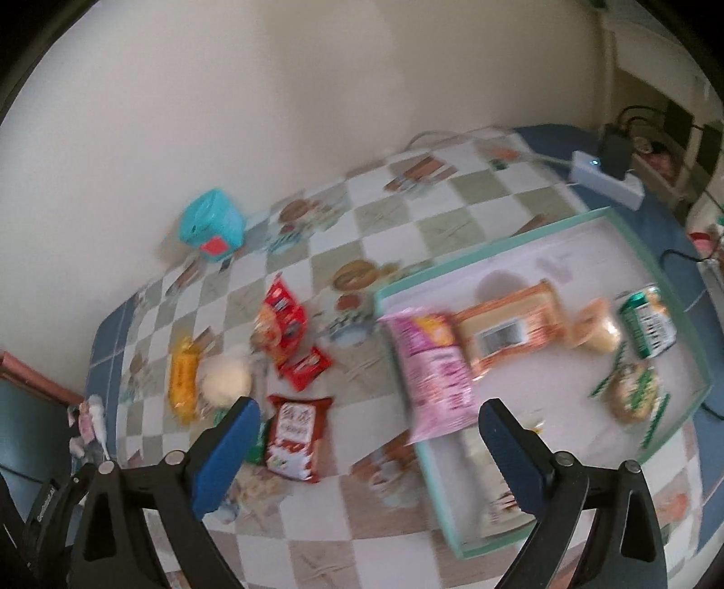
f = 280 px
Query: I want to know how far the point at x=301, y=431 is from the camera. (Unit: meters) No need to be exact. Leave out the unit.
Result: 0.21
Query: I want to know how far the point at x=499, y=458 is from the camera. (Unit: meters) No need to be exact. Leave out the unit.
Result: 0.08
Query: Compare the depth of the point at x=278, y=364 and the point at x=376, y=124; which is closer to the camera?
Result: point at x=278, y=364
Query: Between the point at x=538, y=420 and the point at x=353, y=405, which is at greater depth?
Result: point at x=353, y=405
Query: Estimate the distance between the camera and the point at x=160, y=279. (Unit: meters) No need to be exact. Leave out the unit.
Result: 0.45
